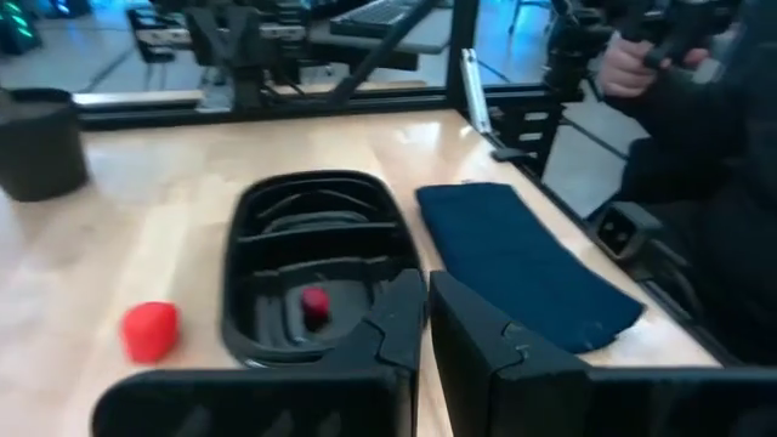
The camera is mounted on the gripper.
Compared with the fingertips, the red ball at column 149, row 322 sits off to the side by 18.6 cm to the left.
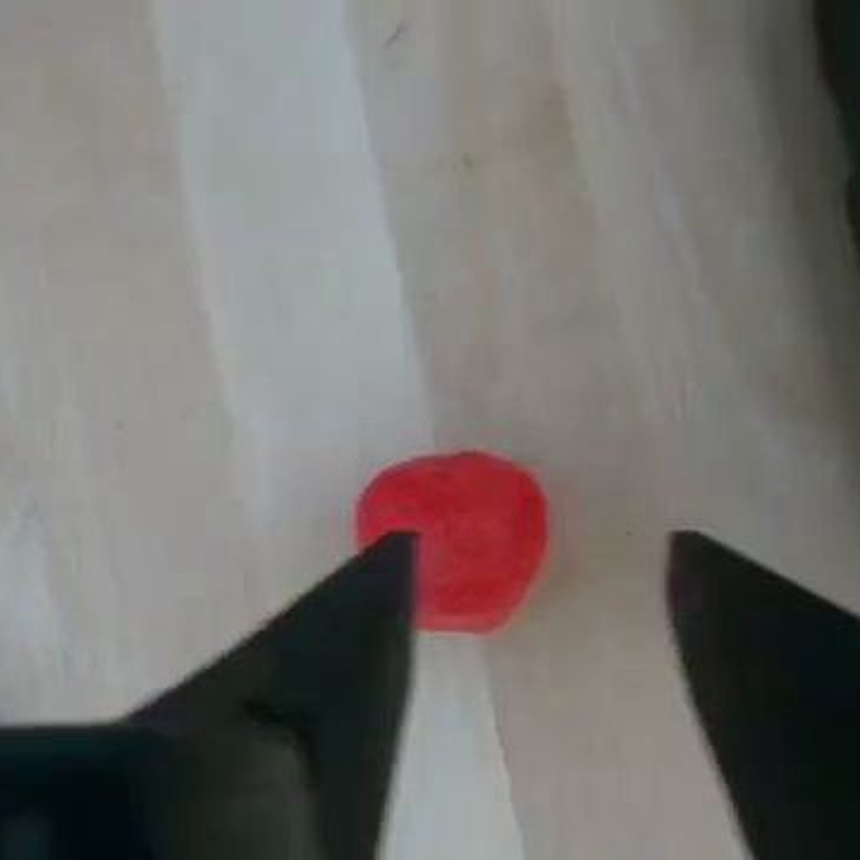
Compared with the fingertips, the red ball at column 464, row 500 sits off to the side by 1.3 cm to the left.
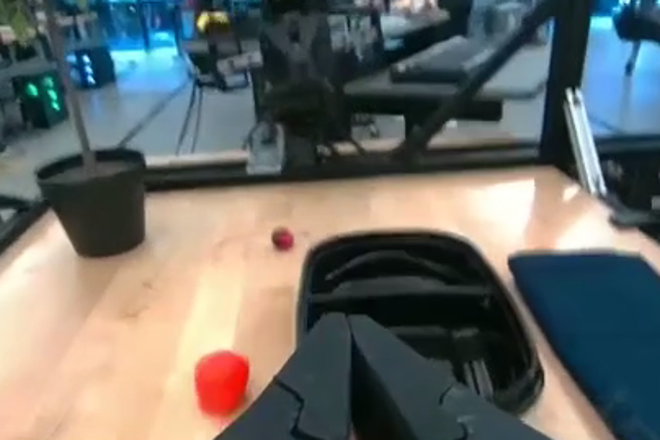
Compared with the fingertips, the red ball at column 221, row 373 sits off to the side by 6.7 cm to the left.
